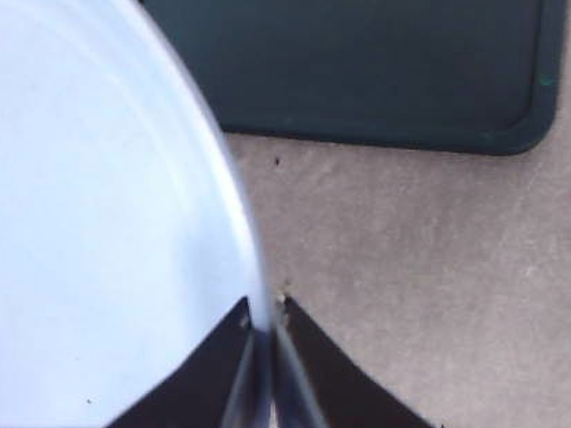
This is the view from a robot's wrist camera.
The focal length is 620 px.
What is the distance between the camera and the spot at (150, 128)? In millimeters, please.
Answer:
About 141 millimeters
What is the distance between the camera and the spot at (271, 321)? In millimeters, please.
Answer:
About 118 millimeters
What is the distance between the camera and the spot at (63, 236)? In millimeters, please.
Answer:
About 165 millimeters
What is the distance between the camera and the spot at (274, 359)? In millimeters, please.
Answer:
About 119 millimeters
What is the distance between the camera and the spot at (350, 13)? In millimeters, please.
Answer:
About 367 millimeters
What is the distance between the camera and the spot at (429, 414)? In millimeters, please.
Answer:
About 309 millimeters
